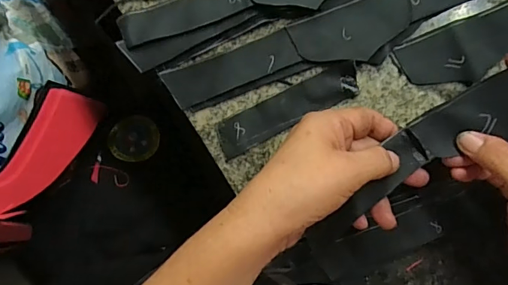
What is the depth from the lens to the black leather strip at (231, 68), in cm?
33.6
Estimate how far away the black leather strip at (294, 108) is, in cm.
33.5
